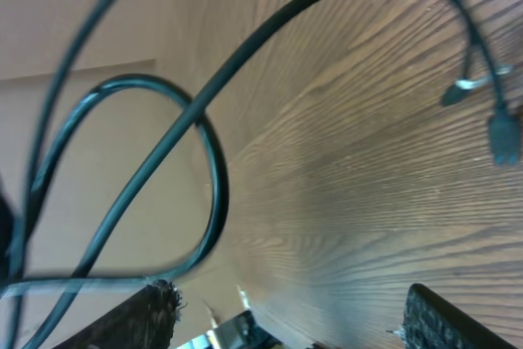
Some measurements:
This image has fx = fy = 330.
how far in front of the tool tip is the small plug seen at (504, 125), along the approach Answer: 113 millimetres
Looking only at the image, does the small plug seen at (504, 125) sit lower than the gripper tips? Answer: no
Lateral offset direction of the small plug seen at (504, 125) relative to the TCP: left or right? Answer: right
